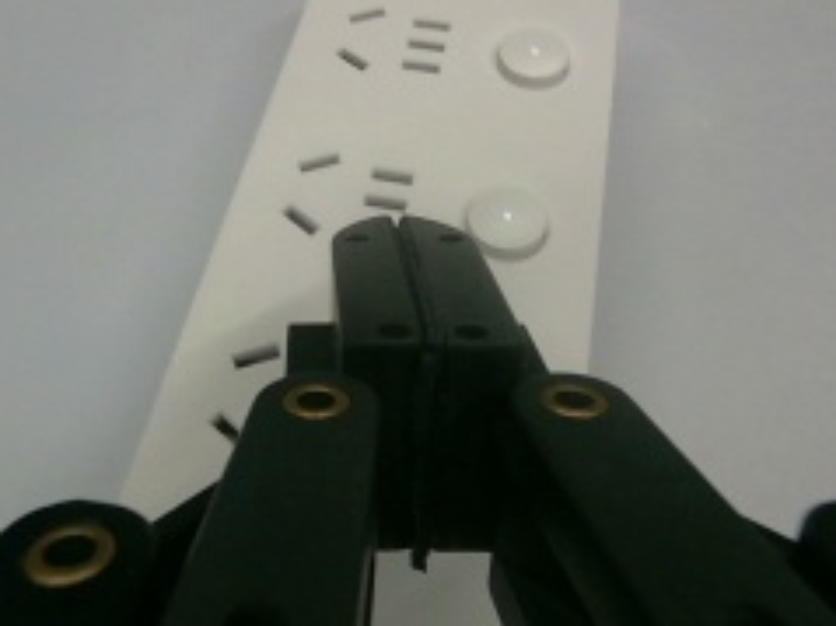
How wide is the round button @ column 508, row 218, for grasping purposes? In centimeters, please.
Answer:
Somewhere near 1.4 cm.
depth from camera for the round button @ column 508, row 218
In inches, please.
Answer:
Somewhere near 5.4 in.
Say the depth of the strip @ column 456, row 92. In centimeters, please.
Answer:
Around 15.8 cm.
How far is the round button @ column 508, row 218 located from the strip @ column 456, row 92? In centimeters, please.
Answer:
Estimated: 3.6 cm.
